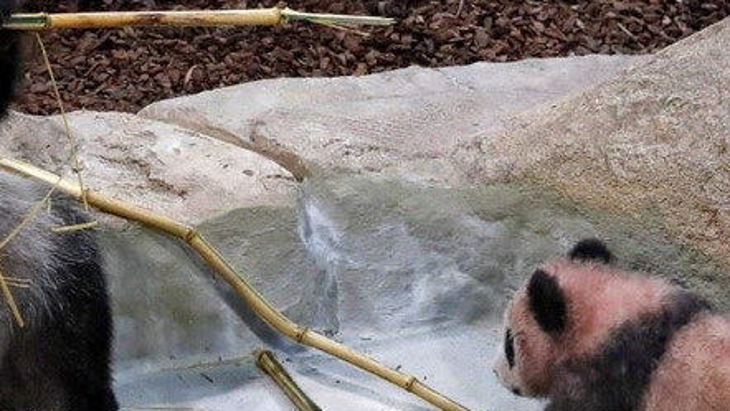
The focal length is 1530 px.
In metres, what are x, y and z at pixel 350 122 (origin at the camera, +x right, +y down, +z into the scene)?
(-0.04, -0.25, 4.73)

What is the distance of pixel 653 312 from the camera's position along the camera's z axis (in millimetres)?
3889

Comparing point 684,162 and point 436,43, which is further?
point 436,43

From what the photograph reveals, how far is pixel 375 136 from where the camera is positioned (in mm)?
4673

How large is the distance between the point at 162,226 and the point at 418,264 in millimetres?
790

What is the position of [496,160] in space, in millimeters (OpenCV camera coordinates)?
(382, -131, 4538)

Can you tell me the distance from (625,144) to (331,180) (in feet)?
2.79

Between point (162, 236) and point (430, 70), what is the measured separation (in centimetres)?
129

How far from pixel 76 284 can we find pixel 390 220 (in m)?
1.00

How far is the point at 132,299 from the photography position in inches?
176

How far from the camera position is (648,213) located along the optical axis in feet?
14.1

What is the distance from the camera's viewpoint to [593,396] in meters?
3.89

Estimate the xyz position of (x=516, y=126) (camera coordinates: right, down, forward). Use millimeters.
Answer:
(447, -236, 4627)

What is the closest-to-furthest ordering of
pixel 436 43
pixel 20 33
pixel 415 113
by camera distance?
pixel 20 33 → pixel 415 113 → pixel 436 43

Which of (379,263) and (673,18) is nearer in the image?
(379,263)

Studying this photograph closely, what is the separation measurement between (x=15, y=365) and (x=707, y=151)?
1.92 m

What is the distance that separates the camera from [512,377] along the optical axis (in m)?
4.11

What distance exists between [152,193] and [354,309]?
2.30ft

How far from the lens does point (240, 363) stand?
4528 millimetres

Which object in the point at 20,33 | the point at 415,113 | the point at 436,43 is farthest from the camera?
the point at 436,43

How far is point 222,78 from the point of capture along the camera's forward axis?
5.99 m

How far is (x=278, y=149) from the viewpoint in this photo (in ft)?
15.2
